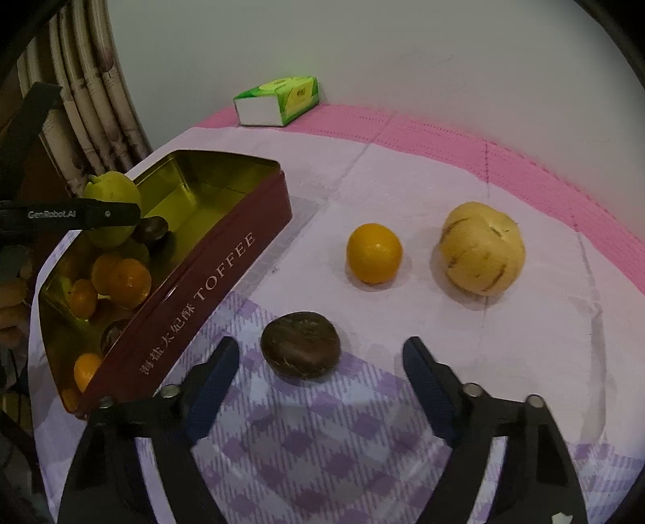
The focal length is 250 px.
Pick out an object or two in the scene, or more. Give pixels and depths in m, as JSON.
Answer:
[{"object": "green tissue pack", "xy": [278, 101], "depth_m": 0.307}, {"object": "red tin", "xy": [210, 290], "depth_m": 0.150}, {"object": "dark brown fruit", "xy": [300, 345], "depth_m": 0.115}, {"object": "pale yellow striped fruit", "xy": [482, 249], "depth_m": 0.119}]

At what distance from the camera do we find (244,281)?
173mm

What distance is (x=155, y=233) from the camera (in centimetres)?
18.7

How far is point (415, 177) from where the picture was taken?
0.769 ft

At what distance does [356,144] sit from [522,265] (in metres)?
0.242

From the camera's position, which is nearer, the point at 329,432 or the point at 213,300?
the point at 329,432

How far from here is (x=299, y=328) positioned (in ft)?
0.403

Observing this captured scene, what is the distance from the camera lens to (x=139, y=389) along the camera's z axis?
0.371ft

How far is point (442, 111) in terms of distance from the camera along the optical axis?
0.303 meters

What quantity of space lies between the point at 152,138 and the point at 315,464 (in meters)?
1.205

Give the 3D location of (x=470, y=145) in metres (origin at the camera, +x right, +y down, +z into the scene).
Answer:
(0.220, -0.190, 0.281)

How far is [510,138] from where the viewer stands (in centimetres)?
26.3

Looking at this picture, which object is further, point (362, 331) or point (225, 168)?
point (225, 168)

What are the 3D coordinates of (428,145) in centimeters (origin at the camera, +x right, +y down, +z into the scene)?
(14.5, -17.3, 27.9)

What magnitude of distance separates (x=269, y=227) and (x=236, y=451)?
15.5 centimetres

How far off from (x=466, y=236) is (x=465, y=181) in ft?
0.502

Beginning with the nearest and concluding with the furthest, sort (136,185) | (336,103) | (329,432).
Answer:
(329,432) → (136,185) → (336,103)

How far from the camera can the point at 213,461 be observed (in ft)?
0.335
